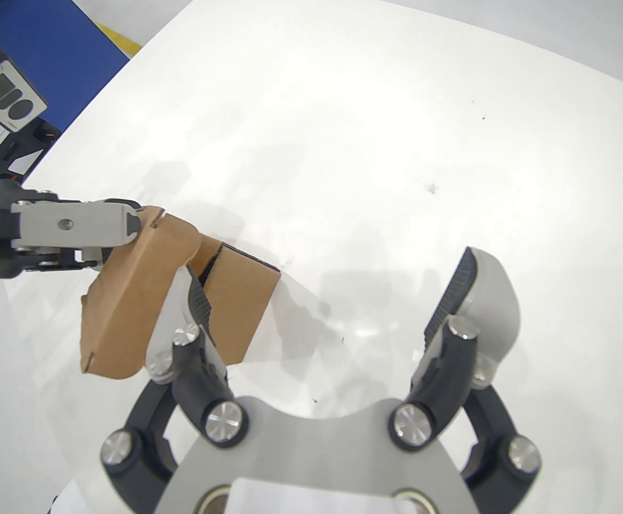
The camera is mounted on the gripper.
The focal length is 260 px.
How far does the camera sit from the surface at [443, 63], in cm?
Around 23.5 cm.
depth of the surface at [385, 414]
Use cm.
It's about 5.9 cm away.
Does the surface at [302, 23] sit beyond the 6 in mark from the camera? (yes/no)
Yes.
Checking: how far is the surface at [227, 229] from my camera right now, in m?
About 0.248 m from the camera.
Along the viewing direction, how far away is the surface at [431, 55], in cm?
I'd say 24.1 cm.
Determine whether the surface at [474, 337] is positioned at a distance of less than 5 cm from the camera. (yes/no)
No.
